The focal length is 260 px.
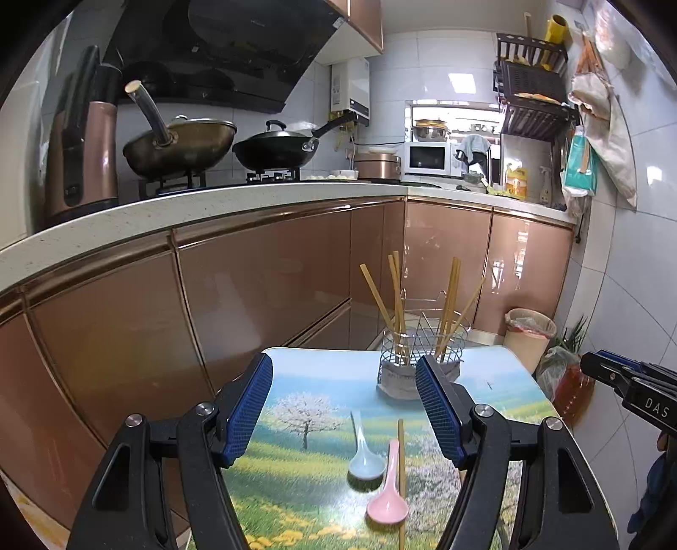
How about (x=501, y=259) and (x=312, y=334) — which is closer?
(x=312, y=334)

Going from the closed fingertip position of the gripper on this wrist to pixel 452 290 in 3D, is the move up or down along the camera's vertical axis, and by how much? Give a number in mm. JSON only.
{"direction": "up", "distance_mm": 31}

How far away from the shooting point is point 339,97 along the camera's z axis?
4.252 feet

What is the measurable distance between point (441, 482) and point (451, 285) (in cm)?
31.2

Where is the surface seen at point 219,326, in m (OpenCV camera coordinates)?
(-0.224, 0.070, 0.432)

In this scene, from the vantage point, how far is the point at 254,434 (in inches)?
13.23

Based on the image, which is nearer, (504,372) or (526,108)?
(504,372)

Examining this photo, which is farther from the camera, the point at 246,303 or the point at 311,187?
the point at 311,187

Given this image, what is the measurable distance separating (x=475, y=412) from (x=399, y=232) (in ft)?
3.98

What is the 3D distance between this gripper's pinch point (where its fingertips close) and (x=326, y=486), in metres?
0.26

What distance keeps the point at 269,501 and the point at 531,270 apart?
51.97 inches

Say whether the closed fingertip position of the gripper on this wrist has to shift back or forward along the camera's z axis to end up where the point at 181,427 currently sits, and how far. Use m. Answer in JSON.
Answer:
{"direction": "back", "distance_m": 0.068}

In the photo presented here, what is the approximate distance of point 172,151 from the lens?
41.7 cm

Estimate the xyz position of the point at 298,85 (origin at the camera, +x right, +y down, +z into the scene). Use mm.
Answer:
(-248, -1122, 1106)

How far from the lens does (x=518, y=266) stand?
1052mm

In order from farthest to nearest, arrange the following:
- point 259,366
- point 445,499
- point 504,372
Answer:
point 504,372
point 445,499
point 259,366

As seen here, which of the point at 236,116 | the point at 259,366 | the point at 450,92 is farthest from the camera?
the point at 450,92

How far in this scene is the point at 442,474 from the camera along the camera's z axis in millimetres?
271

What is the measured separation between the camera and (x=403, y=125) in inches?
61.18

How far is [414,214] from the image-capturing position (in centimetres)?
124.7

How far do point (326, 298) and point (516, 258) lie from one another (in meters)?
0.94

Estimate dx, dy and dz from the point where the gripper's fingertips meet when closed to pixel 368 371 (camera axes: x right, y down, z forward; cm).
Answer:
(4.9, 12.6, 35.7)

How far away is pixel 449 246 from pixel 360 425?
106.5 centimetres

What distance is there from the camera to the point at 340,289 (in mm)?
813

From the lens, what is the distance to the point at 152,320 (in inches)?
12.27

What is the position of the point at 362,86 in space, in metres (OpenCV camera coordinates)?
(0.131, -1.354, 1.369)

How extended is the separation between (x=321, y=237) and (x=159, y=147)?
0.46 meters
